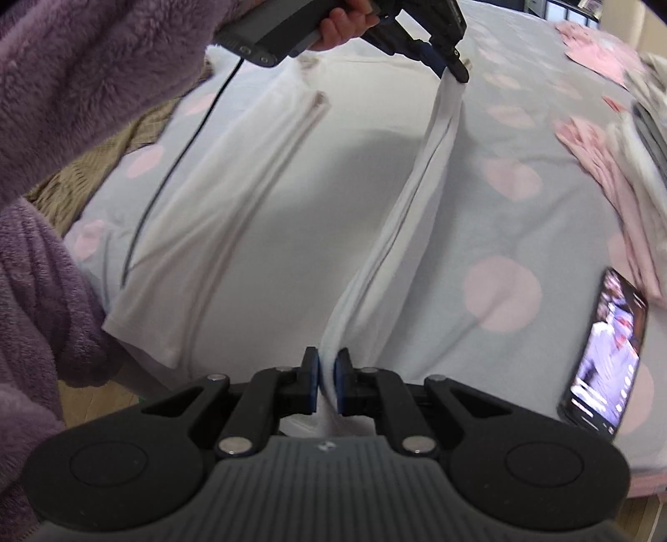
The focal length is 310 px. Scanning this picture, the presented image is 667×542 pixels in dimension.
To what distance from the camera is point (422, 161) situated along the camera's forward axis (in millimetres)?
200

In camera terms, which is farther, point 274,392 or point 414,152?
point 414,152

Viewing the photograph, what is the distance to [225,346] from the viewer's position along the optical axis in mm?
250

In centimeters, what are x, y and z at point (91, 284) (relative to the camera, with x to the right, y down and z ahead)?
(-29.2, 0.5, 30.3)

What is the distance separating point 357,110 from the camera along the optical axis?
386 mm

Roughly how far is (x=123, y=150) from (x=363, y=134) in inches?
16.01

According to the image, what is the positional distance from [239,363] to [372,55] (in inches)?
23.58

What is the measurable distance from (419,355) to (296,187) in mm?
208

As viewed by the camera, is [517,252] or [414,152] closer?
[517,252]

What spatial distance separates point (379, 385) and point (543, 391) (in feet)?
0.632

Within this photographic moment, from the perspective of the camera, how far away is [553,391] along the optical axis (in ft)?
0.624

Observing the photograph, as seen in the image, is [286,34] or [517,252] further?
[517,252]

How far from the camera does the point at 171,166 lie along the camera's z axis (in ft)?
1.235

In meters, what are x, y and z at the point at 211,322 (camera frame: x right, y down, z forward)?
(-0.102, 0.036, 0.259)

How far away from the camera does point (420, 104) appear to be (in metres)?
0.383

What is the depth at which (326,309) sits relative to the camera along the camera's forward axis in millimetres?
248

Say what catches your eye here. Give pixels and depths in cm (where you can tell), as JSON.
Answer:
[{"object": "sleeve", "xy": [234, 200], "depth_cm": 31.9}, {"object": "lit phone", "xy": [605, 355]}]

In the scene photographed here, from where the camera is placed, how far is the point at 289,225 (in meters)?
0.294
